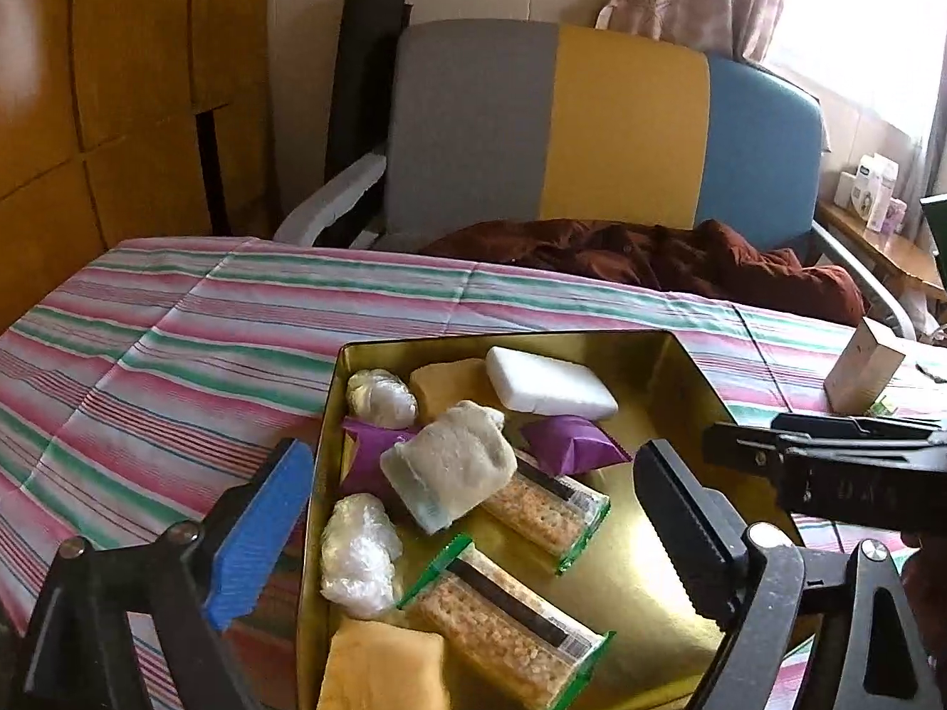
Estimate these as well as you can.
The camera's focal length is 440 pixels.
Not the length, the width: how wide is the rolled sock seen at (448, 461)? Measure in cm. 6.9 cm.
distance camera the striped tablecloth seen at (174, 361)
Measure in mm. 362 mm.
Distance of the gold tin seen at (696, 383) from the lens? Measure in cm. 31.0 cm.
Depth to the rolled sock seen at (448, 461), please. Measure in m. 0.234 m.
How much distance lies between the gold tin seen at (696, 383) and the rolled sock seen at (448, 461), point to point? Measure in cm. 20.5 cm.
